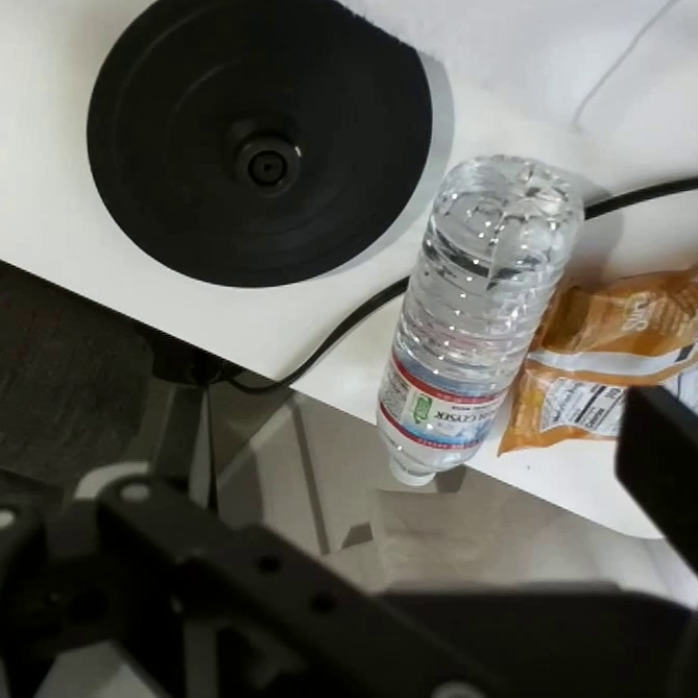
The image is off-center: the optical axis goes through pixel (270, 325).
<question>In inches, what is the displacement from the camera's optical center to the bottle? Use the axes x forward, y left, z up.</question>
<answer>[12.3, -3.7, 1.7]</answer>
